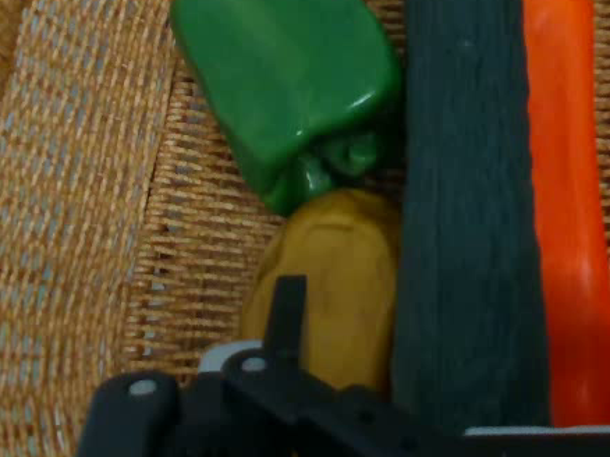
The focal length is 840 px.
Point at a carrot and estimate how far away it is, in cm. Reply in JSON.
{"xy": [559, 27], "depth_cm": 26.2}
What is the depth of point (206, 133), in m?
0.314
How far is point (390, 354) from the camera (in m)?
0.233
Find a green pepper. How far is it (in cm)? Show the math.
Pixel: (293, 62)
Edges: (212, 109), (381, 25)
Span in pixels = √((381 - 212)² + (109 - 25)²) = 189 px
True span ≈ 5.7 cm
Distance = focal length × true span / span in pixels = 840 × 5.7 / 189 = 25.3 cm
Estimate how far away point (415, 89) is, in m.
0.230
